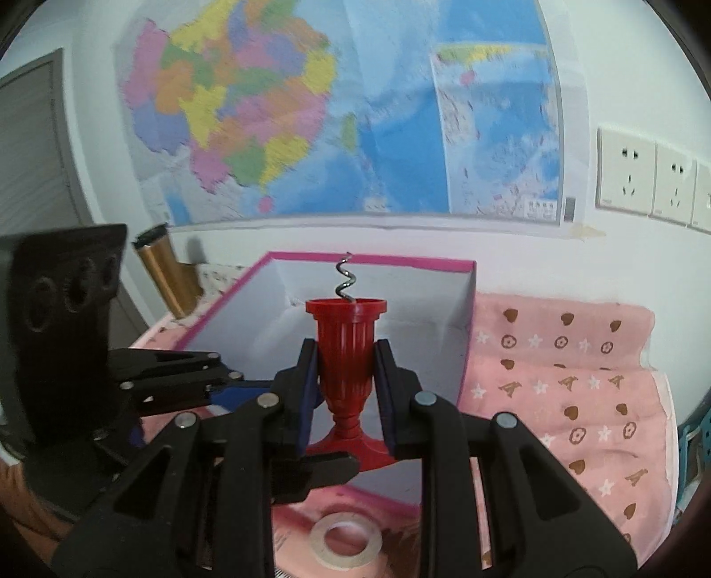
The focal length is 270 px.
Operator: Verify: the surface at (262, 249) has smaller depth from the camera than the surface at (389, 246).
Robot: no
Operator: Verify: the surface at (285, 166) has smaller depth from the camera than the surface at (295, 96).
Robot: no
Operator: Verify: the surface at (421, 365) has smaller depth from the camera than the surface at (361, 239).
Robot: yes
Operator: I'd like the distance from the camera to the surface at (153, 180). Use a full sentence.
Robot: Looking through the camera, the surface at (153, 180) is about 0.527 metres away.
